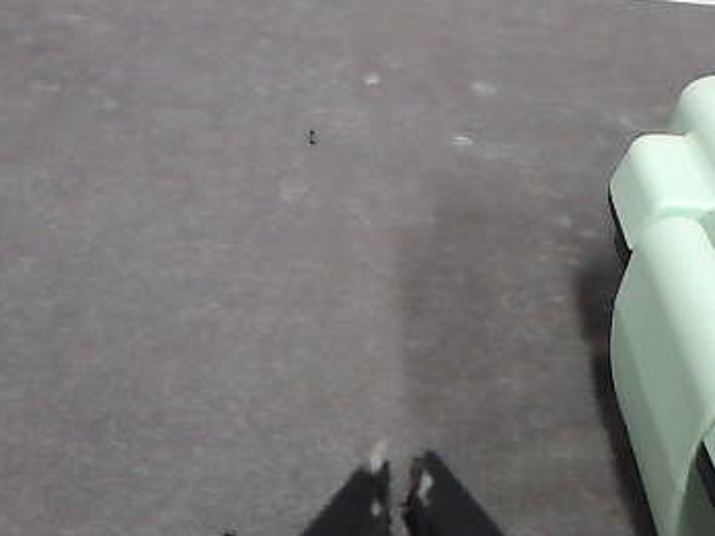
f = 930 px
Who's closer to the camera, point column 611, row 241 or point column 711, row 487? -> point column 711, row 487
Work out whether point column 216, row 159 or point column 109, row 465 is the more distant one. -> point column 216, row 159
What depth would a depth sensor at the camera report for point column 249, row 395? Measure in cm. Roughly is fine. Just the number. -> 30
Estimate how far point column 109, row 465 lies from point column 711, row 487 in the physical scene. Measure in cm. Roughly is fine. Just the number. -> 17
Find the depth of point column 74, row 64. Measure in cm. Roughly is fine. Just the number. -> 51
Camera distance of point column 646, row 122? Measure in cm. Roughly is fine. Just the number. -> 51
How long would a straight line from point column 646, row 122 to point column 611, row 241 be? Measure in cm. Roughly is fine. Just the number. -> 14
